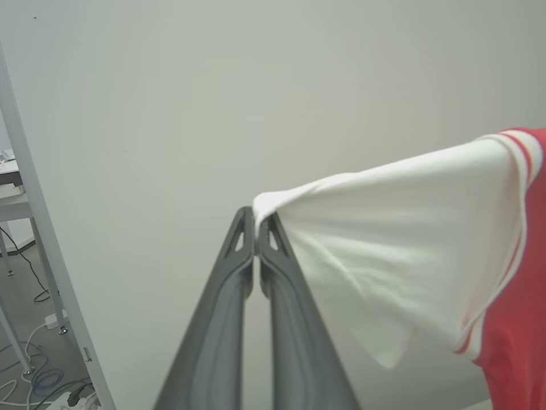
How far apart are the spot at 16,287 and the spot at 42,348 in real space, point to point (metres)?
0.894
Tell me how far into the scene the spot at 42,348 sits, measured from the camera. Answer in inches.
44.4
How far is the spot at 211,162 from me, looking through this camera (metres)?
0.426
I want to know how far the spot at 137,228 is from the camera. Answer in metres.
0.447
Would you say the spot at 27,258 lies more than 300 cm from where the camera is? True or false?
false
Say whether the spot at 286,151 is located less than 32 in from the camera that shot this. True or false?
true
